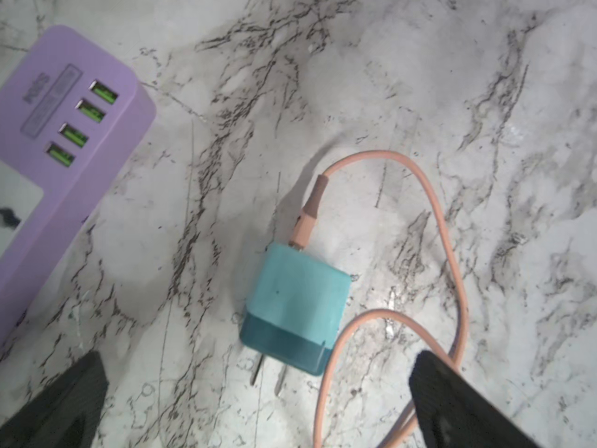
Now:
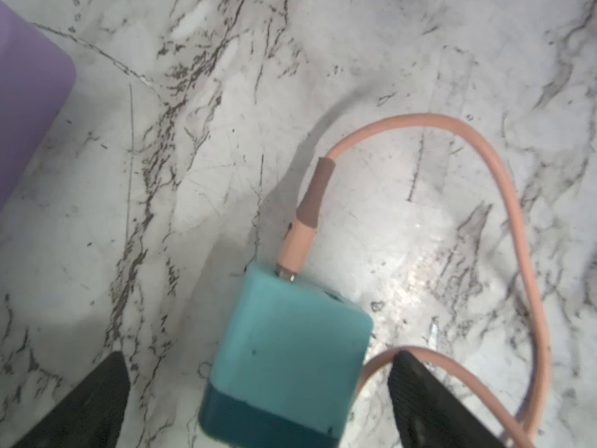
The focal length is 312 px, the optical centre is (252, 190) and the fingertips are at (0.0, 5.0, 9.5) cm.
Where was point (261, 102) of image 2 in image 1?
[279, 137]
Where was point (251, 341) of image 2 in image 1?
[275, 285]
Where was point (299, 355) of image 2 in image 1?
[305, 295]
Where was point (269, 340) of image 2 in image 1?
[286, 285]
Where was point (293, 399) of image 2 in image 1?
[302, 323]
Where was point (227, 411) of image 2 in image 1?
[259, 329]
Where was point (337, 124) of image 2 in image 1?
[329, 154]
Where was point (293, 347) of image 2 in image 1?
[301, 290]
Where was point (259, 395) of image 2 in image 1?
[280, 319]
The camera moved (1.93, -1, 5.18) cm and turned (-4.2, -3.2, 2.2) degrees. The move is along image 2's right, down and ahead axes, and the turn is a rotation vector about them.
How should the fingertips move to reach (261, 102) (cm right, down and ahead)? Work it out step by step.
In image 1: (279, 137)
Lens distortion: small
With the camera's turn undone = (279, 137) rotated by (4.2, 3.2, -2.2) degrees = (295, 111)
Shift in x = 295 − 261 = 34 px
Pixels from centre = 295 − 252 = 43 px
Depth = (focal length × move right − pixels from centre × move ahead) ÷ shift = (312 × 1.93 − 43 × 5.18) ÷ 34 = (602.16 − 222.74) ÷ 34 = 379.42 ÷ 34 = 11.2 cm
Right of the camera ≈ 0.3 cm
Down from the camera ≈ -2.9 cm
From the fingertips = (right, down, depth) − fingertips = (0.3, -2.9, 11.2) − (0.0, 5.0, 9.5) = (0.3, -7.9, 1.7) cm
Between the fingers? no
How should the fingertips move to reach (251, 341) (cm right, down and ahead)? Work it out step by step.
In image 1: (275, 285)
Lens distortion: small
With the camera's turn undone = (275, 285) rotated by (4.2, 3.2, -2.2) degrees = (295, 260)
Shift in y = 260 − 341 = -81 px
Pixels from centre = 260 − 190 = 70 px
Depth = (focal length × move down − pixels from centre × move ahead) ÷ shift = (312 × (-1) − 70 × 5.18) ÷ (-81) = (-312 − 362.6) ÷ (-81) = -674.6 ÷ (-81) = 8.3 cm
Right of the camera ≈ 0.0 cm
Down from the camera ≈ 3.8 cm
From the fingertips = (right, down, depth) − fingertips = (0.0, 3.8, 8.3) − (0.0, 5.0, 9.5) = (0.0, -1.2, -1.2) cm
Between the fingers? maybe
